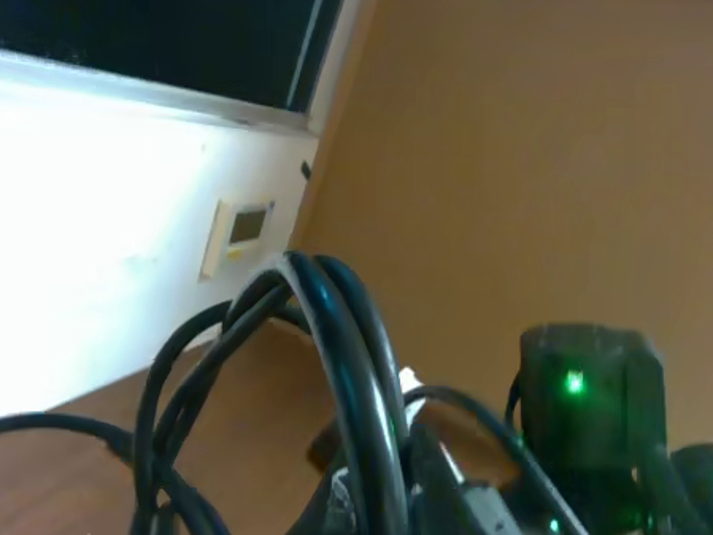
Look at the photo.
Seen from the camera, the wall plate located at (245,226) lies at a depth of 83.0 centimetres.
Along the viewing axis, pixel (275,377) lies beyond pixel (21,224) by 34.8 centimetres.
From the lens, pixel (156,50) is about 62.5 centimetres away.
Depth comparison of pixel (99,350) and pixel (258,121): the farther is pixel (258,121).
